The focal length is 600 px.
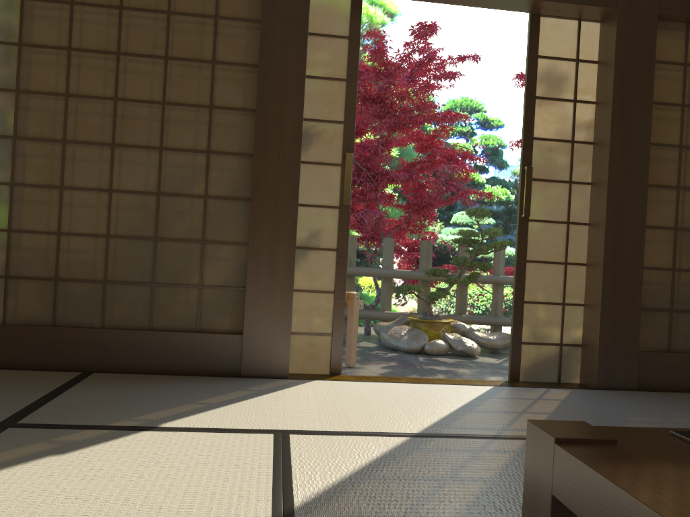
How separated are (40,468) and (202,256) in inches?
65.9

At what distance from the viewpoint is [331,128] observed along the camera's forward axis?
11.5ft

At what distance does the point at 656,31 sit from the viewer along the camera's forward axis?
3.51 m

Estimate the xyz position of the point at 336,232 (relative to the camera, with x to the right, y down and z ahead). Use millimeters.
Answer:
(-50, -152, 3512)

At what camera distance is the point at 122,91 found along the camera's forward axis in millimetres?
3266

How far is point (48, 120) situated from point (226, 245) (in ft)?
3.80

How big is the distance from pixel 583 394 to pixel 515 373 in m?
0.43

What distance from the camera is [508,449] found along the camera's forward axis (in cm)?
222

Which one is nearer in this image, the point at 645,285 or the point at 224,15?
the point at 224,15

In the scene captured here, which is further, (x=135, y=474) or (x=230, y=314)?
(x=230, y=314)

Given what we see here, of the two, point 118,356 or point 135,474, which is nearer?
point 135,474

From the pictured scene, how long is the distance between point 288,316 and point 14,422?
144 centimetres

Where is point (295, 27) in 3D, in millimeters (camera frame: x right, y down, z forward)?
(-271, -1264, 3274)

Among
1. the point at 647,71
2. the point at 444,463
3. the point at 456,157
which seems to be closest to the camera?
the point at 444,463

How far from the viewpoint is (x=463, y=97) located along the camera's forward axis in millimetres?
9912

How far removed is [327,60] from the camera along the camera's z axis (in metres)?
3.50

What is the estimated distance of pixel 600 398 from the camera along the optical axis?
3201 millimetres

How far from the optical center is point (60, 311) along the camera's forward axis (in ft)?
10.6

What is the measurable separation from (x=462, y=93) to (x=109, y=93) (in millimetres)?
7628

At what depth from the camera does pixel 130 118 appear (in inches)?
129

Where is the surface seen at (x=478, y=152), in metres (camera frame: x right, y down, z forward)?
(2.22, -1.76, 9.91)

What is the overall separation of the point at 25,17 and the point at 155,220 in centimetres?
128

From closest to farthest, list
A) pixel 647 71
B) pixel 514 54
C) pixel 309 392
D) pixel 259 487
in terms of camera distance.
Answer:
pixel 259 487
pixel 309 392
pixel 647 71
pixel 514 54
